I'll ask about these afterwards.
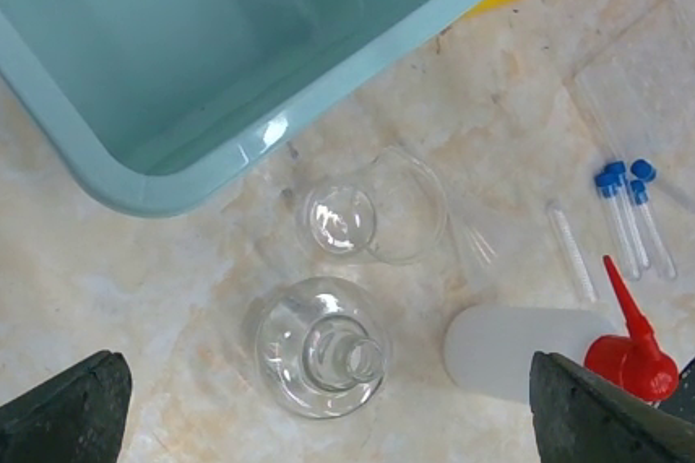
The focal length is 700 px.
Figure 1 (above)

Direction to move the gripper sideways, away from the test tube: left.
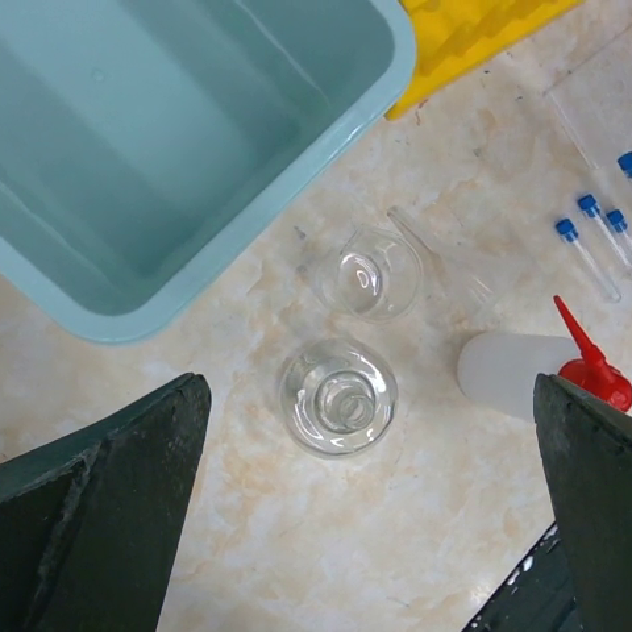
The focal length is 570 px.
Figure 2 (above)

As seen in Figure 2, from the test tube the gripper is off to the left.
